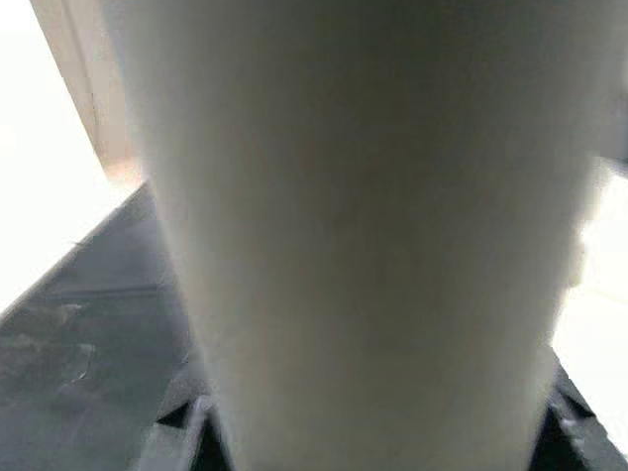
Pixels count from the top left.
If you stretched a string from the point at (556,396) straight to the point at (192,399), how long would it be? 2.3 inches.
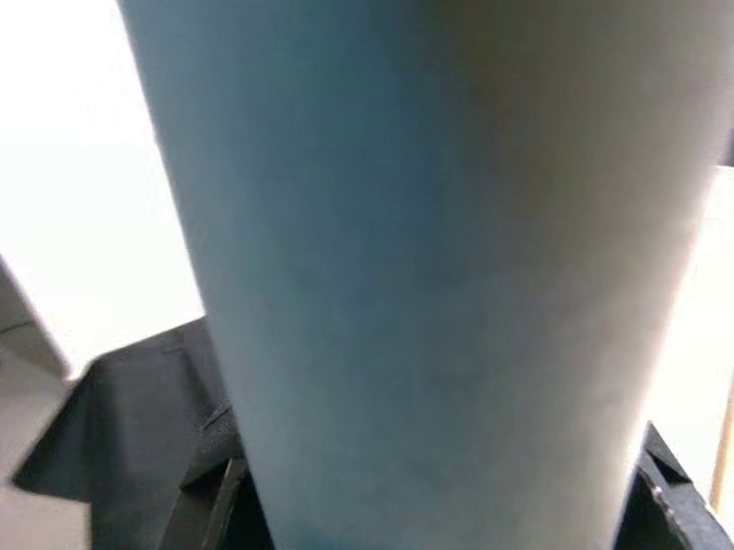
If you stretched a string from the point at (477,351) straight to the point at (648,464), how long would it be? 1.5 inches.
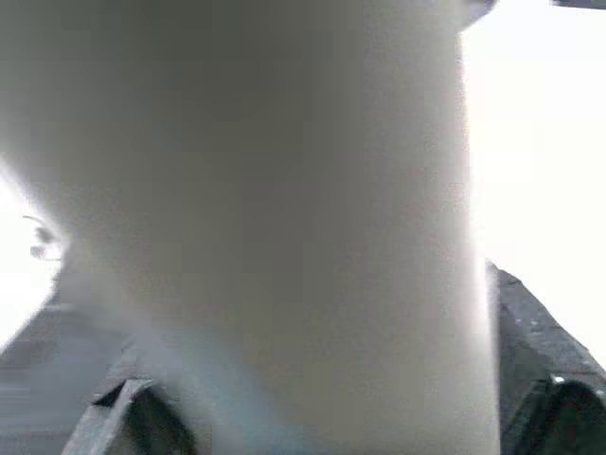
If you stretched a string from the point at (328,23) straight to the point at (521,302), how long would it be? 2.1 inches.
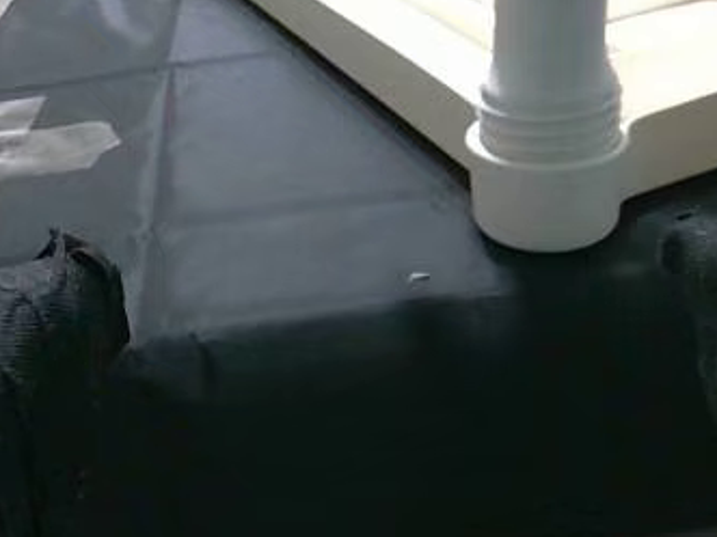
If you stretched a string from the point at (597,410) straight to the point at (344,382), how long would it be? 3.3 inches.
